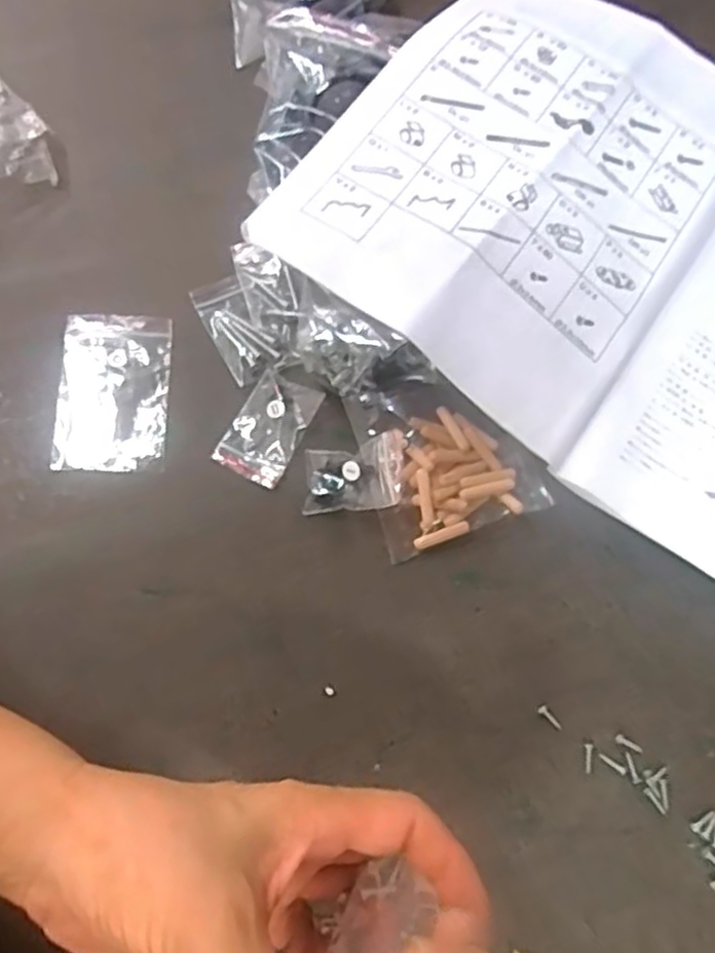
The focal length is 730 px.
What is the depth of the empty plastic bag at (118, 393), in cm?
39.8
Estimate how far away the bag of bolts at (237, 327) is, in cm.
41.5
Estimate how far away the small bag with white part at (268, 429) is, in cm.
39.6
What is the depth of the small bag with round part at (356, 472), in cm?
38.1
